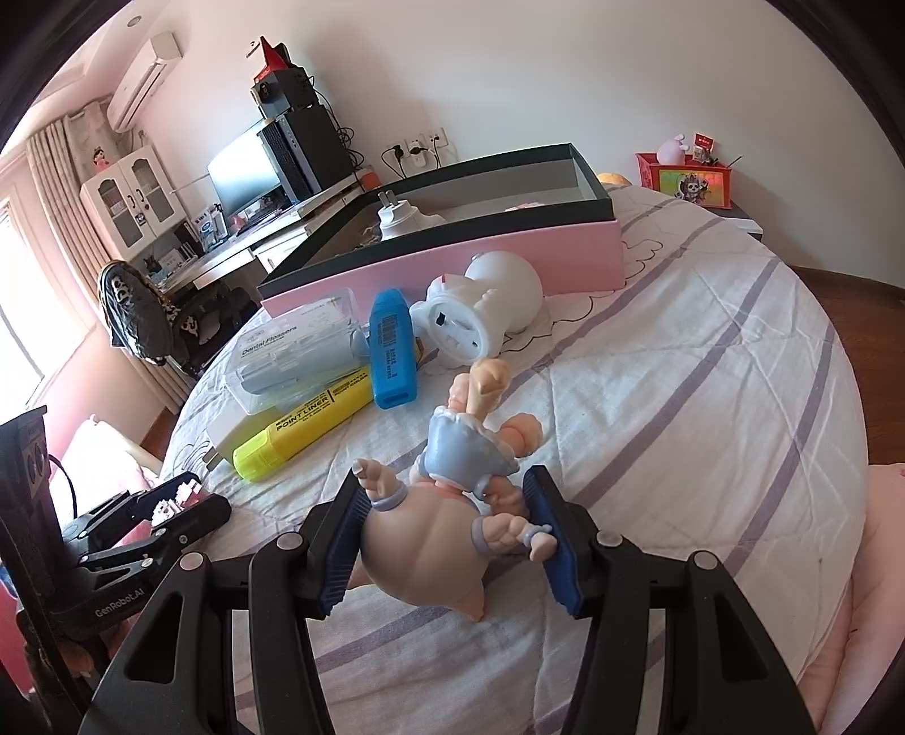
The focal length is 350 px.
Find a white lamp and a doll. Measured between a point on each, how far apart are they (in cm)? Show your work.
White lamp: at (481, 311), depth ~ 15.3 cm
Doll: at (447, 504), depth ~ 9.0 cm
Gap across the image ~ 6.7 cm
Depth gap = 15.3 - 9.0 = 6.3 cm
Total distance = sqrt(gap across the image**2 + depth gap**2) = sqrt(6.7**2 + 6.3**2) = 9.2 cm
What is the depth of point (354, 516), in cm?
8.9
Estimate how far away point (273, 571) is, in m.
0.06
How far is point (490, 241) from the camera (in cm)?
19.1
